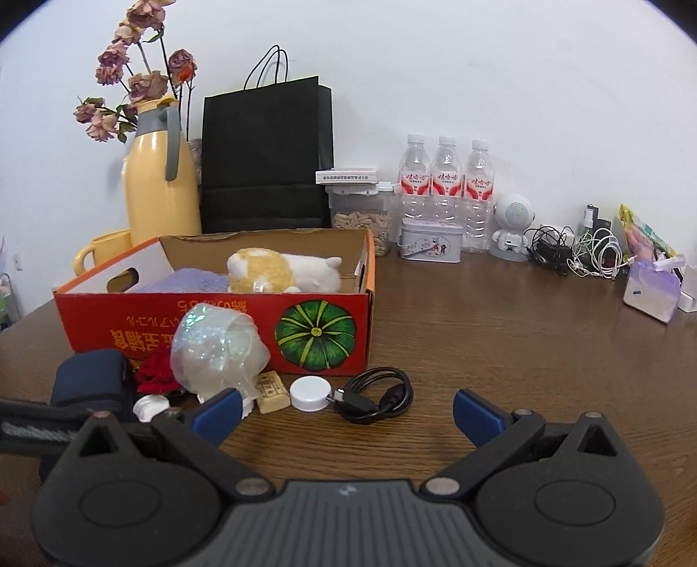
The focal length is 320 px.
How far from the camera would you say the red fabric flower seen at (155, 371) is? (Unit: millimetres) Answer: 202 millimetres or so.
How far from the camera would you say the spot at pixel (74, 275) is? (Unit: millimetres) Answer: 891 millimetres or so.
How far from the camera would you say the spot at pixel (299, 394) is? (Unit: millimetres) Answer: 217 millimetres or so.
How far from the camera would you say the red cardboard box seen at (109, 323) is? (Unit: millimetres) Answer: 240 millimetres or so.
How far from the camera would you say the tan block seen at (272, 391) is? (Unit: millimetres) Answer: 216 millimetres or so.
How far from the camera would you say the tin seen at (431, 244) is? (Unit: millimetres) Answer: 529 millimetres or so.
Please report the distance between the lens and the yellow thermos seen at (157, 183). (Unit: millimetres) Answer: Looks like 437 millimetres.
